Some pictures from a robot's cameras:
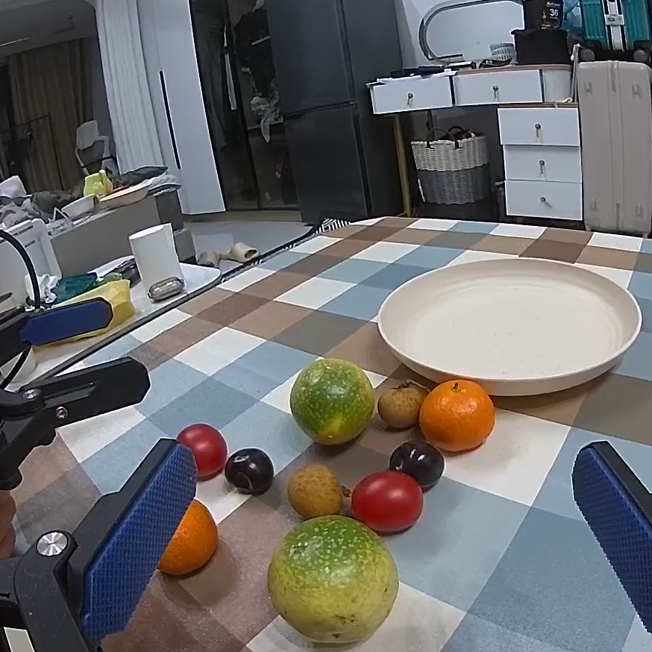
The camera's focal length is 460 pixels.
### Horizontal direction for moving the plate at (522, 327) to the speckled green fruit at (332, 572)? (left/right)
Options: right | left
left

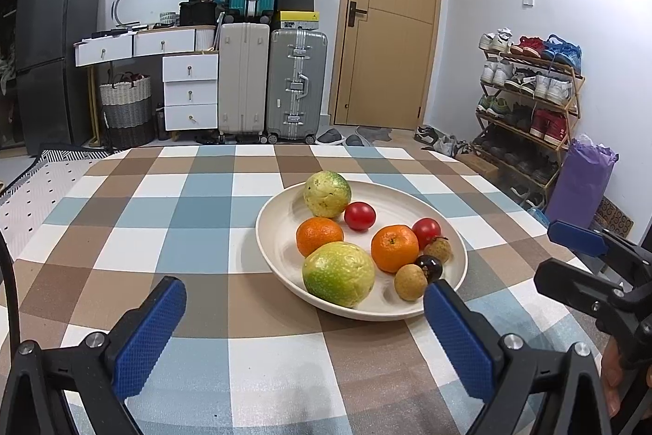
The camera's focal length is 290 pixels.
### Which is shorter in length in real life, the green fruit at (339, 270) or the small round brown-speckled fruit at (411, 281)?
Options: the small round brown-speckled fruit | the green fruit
the small round brown-speckled fruit

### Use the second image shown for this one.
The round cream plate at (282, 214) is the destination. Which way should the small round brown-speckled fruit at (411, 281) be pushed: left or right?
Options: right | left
left

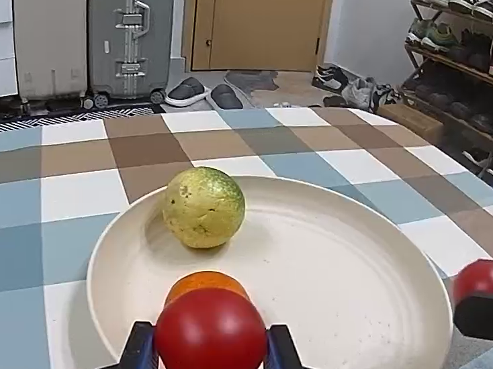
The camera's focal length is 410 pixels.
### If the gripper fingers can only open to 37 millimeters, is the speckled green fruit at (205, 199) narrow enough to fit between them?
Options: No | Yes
No

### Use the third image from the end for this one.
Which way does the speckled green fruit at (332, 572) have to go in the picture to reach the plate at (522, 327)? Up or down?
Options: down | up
up

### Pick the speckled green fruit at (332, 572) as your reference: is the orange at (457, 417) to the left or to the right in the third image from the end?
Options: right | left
right

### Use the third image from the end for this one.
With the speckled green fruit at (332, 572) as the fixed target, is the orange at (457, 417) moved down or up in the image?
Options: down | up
down

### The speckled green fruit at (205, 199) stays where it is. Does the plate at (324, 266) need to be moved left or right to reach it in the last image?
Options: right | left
left

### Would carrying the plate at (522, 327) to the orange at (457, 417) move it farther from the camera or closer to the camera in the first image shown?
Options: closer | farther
closer

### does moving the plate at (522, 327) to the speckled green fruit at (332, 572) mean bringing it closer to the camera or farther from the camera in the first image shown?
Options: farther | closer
closer

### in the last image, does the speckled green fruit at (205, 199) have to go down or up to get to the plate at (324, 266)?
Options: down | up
down

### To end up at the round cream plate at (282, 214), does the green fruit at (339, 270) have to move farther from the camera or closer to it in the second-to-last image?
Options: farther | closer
farther

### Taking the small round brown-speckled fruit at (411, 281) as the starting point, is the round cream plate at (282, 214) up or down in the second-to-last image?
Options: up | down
up

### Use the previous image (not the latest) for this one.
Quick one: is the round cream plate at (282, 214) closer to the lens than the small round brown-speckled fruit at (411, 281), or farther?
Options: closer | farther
farther

